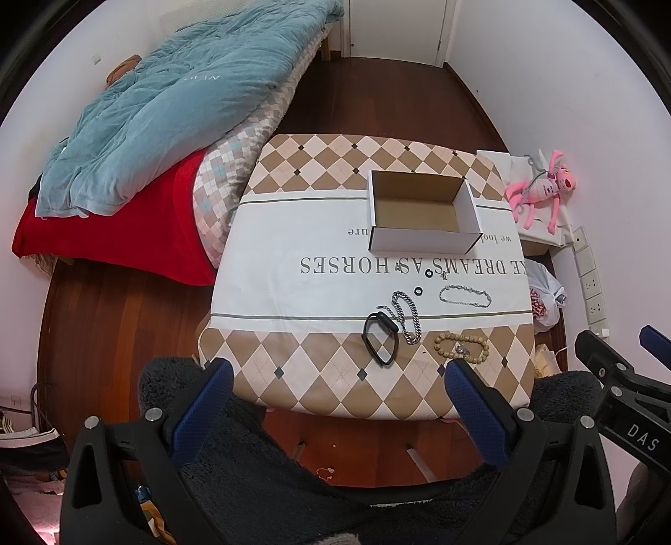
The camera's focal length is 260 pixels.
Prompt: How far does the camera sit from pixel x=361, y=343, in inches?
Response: I'd estimate 14.5 inches.

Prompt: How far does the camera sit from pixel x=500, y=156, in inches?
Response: I'd estimate 32.2 inches.

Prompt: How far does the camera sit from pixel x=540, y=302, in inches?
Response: I'd estimate 25.0 inches.

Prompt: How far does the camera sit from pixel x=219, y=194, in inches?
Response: I'd estimate 18.6 inches.

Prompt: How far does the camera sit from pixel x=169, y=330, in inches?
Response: I'd estimate 32.4 inches.

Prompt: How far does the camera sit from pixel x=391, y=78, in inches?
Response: I'd estimate 57.4 inches.

